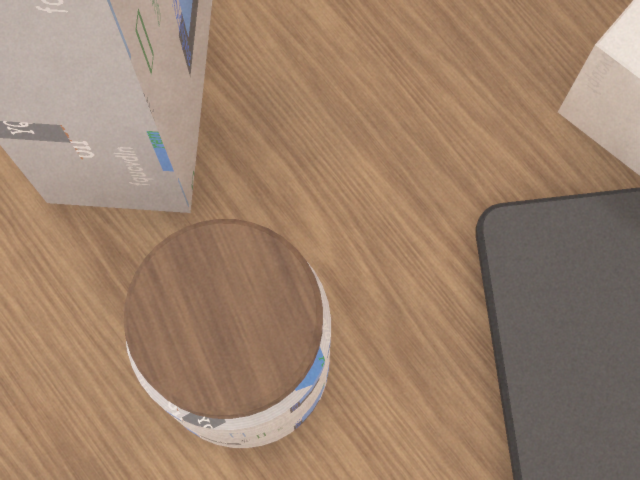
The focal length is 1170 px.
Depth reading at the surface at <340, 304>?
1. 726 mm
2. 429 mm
2.
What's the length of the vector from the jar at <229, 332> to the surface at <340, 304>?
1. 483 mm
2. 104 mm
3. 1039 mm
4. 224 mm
2.
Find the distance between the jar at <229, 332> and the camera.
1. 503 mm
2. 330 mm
2.
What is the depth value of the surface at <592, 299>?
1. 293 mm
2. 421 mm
2.
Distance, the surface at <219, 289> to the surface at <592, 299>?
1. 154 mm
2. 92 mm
1.
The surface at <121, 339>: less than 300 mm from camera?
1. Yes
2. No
2.
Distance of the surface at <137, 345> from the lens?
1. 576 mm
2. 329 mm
2.
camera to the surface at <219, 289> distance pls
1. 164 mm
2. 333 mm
2.
